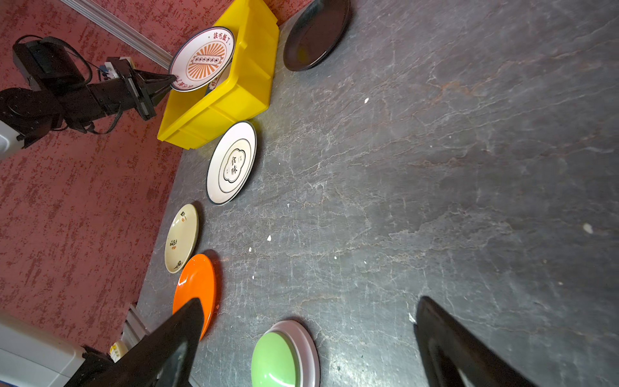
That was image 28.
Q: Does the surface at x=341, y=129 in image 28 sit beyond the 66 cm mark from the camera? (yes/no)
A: No.
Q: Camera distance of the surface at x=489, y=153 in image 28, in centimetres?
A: About 19.6 cm.
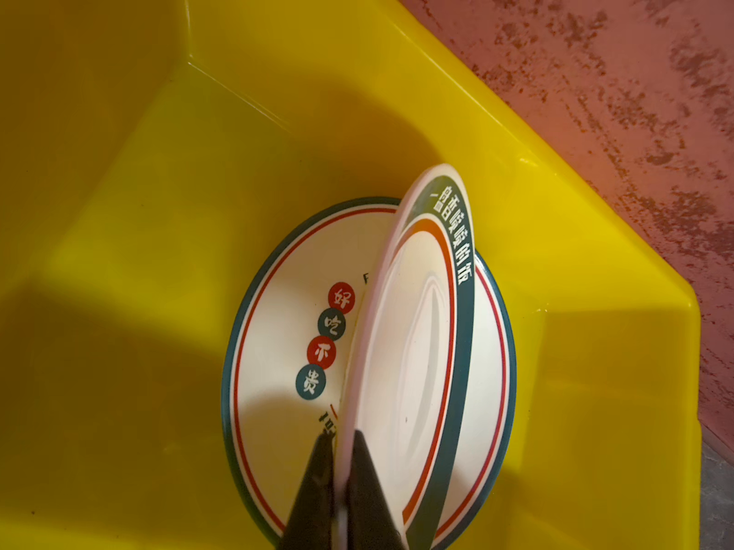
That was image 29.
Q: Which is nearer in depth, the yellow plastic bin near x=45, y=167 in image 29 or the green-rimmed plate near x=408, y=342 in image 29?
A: The yellow plastic bin.
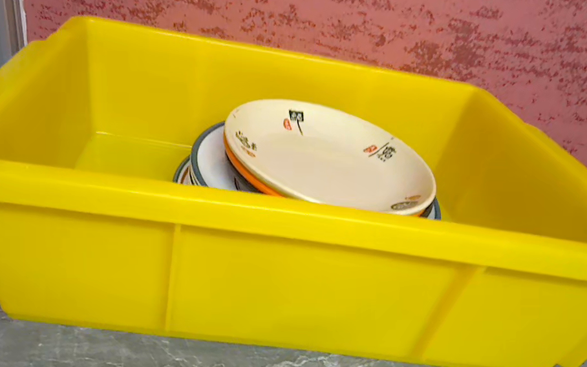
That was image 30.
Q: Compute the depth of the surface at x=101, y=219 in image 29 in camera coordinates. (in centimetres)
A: About 13.9 cm.
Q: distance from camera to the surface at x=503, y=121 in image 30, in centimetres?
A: About 38.8 cm.
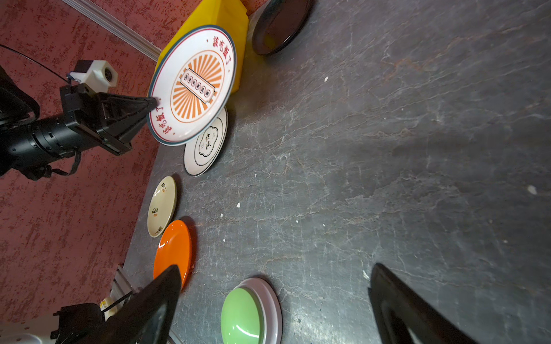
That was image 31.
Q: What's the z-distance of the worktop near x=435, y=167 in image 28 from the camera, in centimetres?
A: About 22.2 cm.
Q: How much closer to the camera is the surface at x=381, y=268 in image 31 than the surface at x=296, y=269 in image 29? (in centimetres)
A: 7.7 cm.
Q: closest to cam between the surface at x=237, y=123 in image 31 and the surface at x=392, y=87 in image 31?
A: The surface at x=392, y=87 in image 31.
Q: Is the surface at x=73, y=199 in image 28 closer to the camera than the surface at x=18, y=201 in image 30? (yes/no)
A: No.
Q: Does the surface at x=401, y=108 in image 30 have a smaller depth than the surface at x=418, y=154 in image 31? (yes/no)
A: No.
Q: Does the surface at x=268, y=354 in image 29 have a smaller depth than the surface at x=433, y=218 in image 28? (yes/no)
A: Yes.
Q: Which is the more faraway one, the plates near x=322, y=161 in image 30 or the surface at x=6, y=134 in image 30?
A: The plates near x=322, y=161 in image 30.
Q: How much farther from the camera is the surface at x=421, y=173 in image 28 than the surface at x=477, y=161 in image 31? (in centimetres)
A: 6.6 cm.
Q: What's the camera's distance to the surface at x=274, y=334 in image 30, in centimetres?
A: About 24.7 cm.
